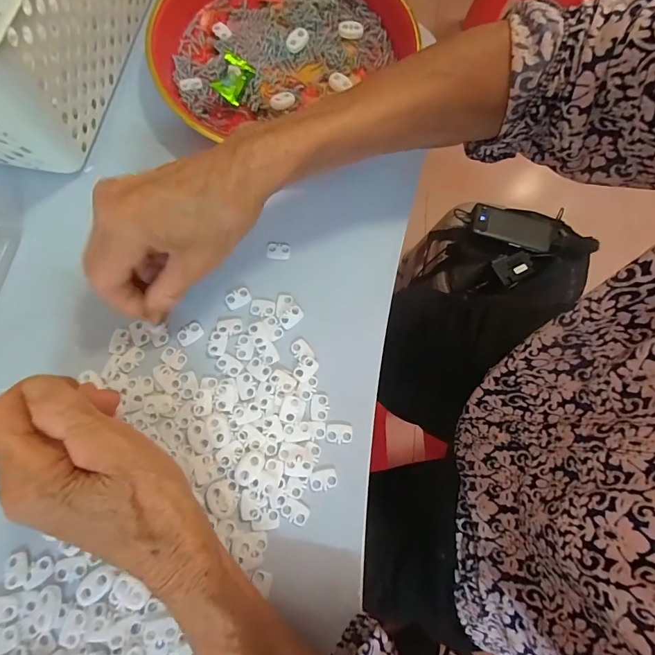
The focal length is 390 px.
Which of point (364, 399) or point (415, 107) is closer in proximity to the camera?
point (415, 107)

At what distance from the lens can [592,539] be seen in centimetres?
23.2

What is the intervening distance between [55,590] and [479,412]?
34.0 cm

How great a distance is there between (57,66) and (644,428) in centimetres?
43.2

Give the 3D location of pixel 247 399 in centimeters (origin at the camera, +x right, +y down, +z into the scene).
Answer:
(-5.5, 5.0, 27.0)

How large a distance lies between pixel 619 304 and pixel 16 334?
15.96 inches

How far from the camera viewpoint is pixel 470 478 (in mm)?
363

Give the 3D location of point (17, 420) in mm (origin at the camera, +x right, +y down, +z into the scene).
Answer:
(-144, 43, 182)

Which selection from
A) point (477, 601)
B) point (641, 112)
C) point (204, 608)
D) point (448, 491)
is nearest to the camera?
point (204, 608)

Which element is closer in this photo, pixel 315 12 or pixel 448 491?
pixel 315 12

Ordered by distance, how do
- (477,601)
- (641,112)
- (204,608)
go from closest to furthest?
(204,608) < (641,112) < (477,601)

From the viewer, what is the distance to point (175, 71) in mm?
337

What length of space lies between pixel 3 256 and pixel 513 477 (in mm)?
443

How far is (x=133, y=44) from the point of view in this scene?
338 mm

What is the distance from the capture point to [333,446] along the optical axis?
266 millimetres

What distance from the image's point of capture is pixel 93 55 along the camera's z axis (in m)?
0.298

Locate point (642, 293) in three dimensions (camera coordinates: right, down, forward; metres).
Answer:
(0.189, -0.020, 0.235)

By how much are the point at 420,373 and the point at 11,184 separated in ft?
1.497

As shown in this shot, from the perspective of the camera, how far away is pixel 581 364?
0.293 meters

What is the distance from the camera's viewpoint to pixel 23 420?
0.183 metres

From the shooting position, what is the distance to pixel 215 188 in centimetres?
21.1

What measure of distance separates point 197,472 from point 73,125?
265 mm
